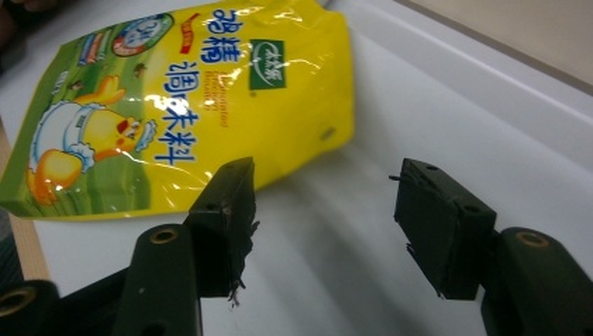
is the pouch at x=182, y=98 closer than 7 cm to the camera No
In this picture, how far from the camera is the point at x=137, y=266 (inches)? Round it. 2 in
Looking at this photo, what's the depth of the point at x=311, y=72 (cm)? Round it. 16 cm
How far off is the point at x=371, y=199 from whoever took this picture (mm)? 137 mm
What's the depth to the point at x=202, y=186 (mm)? 152 mm
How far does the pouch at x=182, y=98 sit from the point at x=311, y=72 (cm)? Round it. 7 cm
